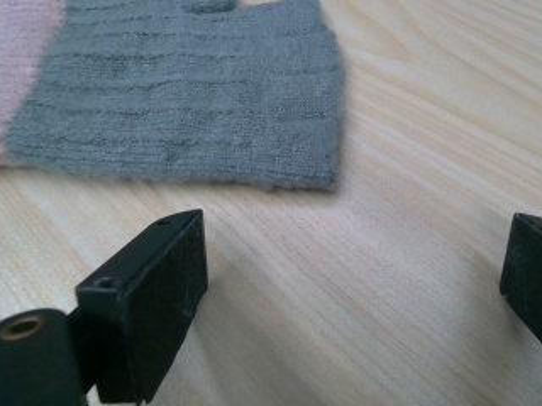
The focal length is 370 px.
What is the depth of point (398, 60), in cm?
14.6
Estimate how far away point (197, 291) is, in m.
0.09
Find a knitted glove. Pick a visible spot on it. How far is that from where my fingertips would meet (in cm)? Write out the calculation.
Where the fingertips would meet: pixel (346, 224), depth ≈ 11.2 cm
Knitted glove: pixel (187, 92), depth ≈ 12.5 cm
Ahead = object depth - fingertip depth = 12.5 - 11.2 = 1.3 cm
Right of the fingertips ≈ -5.3 cm
Down from the fingertips ≈ -4.4 cm
Distance = sqrt(ahead^2 + right^2 + down^2) = sqrt(1.3^2 + (-5.3)^2 + (-4.4)^2) = 7.0 cm
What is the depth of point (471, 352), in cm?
9.4
